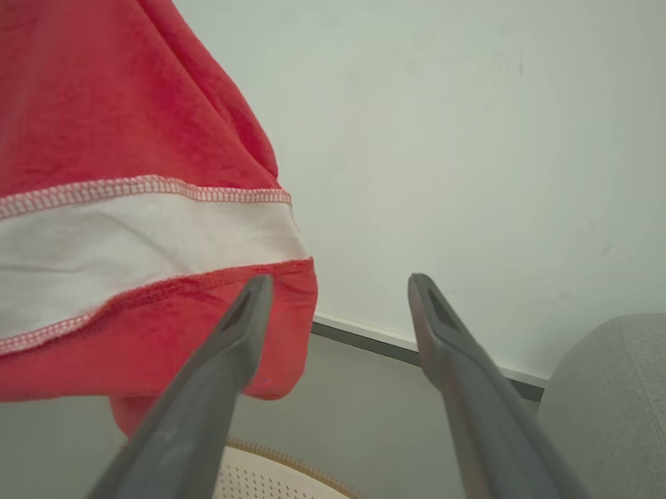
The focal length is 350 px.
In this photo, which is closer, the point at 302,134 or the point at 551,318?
the point at 551,318

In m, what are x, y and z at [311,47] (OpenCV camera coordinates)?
(-0.034, -0.333, 0.593)

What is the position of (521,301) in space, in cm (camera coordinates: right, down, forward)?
(32.9, 8.9, 57.4)

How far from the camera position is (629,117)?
428 millimetres

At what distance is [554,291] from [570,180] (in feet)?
0.60

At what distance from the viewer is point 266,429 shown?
607mm

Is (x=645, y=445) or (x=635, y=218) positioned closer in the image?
(x=645, y=445)

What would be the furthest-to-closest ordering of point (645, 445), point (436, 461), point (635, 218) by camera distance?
point (436, 461)
point (635, 218)
point (645, 445)

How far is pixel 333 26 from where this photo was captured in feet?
1.85

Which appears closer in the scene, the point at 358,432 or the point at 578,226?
the point at 578,226

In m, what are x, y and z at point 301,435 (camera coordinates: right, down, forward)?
(-0.056, 0.332, 0.593)

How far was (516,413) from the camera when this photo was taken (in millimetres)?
62

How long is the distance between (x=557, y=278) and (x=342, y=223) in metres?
0.39

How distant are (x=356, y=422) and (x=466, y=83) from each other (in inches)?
23.34

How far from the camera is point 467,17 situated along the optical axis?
478 millimetres

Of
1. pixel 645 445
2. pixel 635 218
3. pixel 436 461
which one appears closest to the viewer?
pixel 645 445

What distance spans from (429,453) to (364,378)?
0.648 ft

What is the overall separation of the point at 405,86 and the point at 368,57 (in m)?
0.08

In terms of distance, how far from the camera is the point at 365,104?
0.58 m

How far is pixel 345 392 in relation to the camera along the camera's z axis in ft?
2.21

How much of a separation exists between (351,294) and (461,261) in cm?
24.5

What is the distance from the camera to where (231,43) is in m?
0.66

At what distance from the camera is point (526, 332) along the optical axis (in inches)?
23.22
